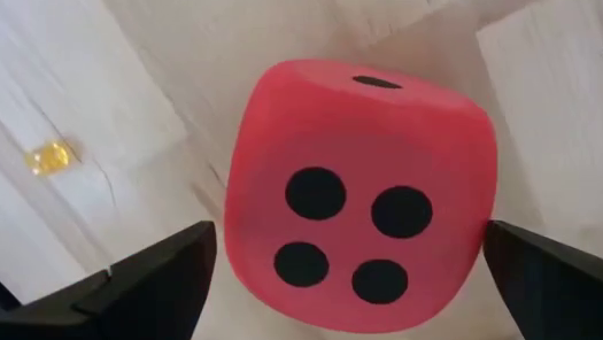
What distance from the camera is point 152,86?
0.183 m

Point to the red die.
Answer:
[358, 208]

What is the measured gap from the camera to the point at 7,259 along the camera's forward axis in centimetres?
24.2

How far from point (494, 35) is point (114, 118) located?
0.595 ft

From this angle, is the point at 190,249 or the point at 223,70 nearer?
the point at 190,249

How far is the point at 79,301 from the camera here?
6.4cm

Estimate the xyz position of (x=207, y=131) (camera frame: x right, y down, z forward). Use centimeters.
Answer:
(-4.6, -1.9, 18.6)

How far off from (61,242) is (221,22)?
16.7 centimetres

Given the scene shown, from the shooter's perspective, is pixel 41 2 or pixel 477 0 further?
pixel 41 2

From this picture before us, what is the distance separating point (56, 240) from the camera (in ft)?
0.754

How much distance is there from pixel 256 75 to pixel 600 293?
5.76 inches

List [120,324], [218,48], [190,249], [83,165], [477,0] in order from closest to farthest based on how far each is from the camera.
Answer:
[120,324] < [190,249] < [477,0] < [218,48] < [83,165]

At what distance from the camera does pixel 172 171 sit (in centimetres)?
19.8

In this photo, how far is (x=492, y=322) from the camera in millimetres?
202

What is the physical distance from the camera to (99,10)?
0.173 metres

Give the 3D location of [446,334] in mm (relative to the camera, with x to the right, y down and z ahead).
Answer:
(84, 96, 210)

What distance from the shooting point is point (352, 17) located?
0.156 meters

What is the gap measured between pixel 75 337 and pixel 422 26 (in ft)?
0.502
